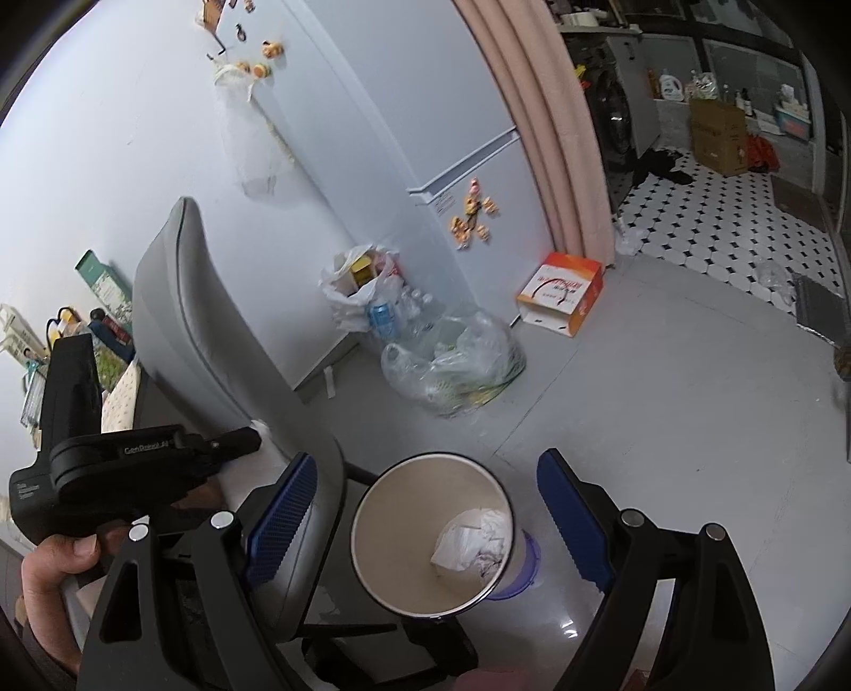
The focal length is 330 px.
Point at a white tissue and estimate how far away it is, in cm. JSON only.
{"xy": [474, 540], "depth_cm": 55.1}
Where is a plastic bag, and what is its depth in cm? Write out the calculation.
Location: (468, 358)
Opposite edges: (399, 392), (512, 336)
Span in the image = √((512 - 399)² + (392 - 336)²) = 126 px
Real span ≈ 34.8 cm
Depth = focal length · real span / span in the image = 330 · 34.8 / 126 = 91.1 cm
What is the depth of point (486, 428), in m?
0.910
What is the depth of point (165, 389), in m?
0.569
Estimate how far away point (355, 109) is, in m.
0.547
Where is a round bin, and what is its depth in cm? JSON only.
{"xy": [403, 514], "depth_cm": 51.3}
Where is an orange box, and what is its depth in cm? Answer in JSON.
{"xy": [562, 291], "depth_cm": 94.6}
